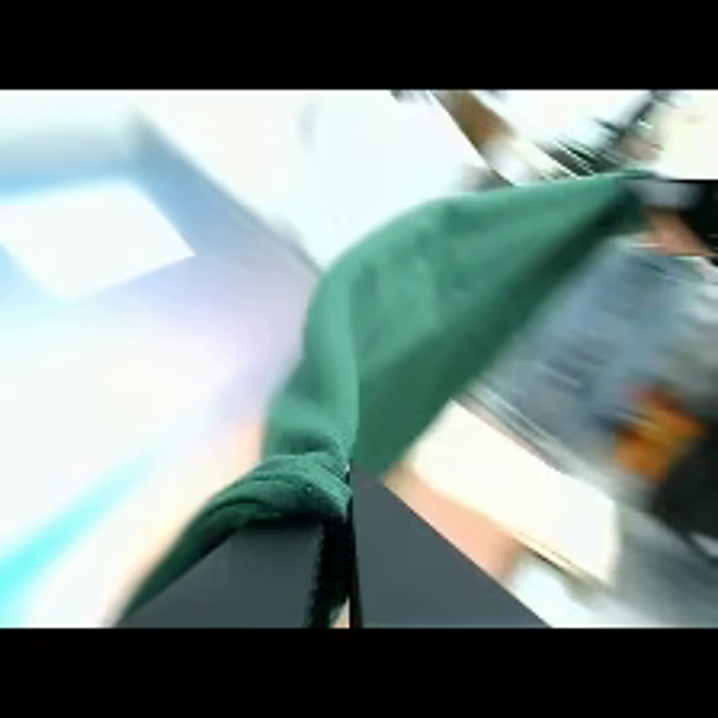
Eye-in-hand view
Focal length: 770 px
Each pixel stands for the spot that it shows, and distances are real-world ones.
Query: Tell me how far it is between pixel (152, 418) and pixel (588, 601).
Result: 61.6 cm.
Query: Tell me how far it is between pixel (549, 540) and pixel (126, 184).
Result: 87.5 cm.
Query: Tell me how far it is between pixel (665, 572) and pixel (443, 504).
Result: 37.0 cm.
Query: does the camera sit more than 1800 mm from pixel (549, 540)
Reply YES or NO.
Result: NO.
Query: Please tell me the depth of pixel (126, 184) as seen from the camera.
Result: 129.0 cm.
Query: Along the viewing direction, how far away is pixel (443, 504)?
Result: 105.3 cm.
